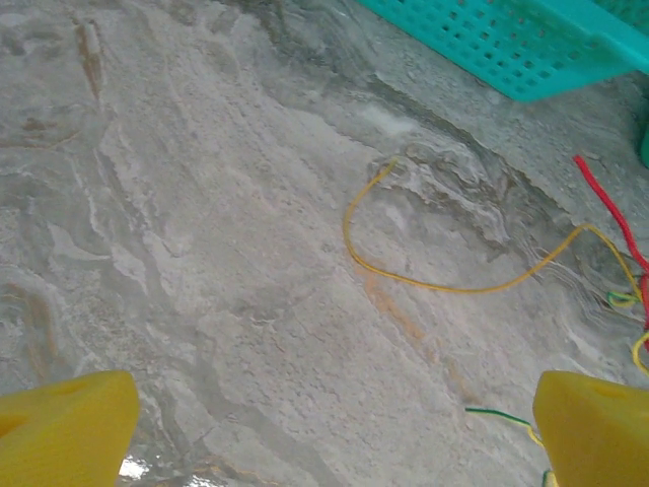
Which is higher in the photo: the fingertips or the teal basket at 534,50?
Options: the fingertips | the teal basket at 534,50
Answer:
the teal basket at 534,50
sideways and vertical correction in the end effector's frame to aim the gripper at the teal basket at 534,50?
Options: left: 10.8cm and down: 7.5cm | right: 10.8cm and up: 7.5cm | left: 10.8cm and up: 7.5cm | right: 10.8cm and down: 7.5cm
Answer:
right: 10.8cm and up: 7.5cm
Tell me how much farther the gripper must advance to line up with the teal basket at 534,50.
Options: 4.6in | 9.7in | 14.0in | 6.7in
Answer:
6.7in
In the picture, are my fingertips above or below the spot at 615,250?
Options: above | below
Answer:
below
